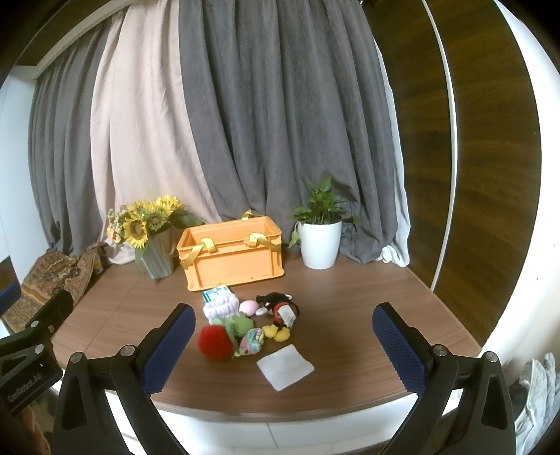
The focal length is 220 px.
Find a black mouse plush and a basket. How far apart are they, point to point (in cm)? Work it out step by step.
Black mouse plush: pixel (273, 300), depth ~ 45.3 cm
Basket: pixel (238, 251), depth ~ 56.8 cm
Difference in the image plane ~ 14.0 cm
Depth difference = 56.8 - 45.3 = 11.5 cm
Total distance = sqrt(difference in the image plane**2 + depth difference**2) = sqrt(14.0**2 + 11.5**2) = 18.1 cm
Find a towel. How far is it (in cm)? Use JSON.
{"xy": [284, 367], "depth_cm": 34.0}
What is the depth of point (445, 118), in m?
0.349
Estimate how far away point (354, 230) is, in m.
0.749
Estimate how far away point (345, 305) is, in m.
0.499
